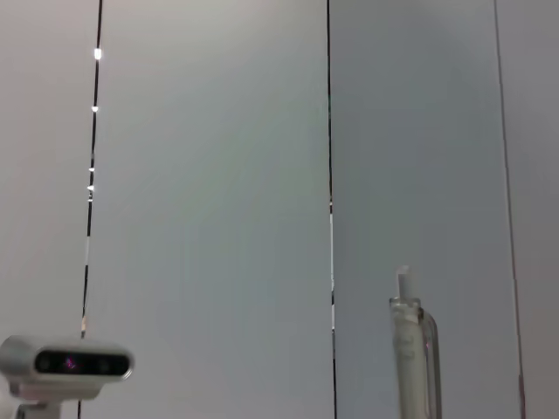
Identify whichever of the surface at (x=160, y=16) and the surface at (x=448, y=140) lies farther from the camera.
The surface at (x=160, y=16) is deeper.
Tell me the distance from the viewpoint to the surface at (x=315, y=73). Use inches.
It's roughly 37.9 inches from the lens.
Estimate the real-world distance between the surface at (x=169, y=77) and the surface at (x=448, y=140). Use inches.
Looks like 18.0 inches.
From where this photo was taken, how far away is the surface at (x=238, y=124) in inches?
35.2 inches, roughly.
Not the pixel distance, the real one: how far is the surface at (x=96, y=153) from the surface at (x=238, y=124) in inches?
Just about 9.1 inches.
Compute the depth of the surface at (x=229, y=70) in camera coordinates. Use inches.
I'd say 35.5 inches.
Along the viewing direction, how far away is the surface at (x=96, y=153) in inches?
It's roughly 31.6 inches from the lens.
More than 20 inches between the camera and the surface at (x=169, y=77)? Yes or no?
yes
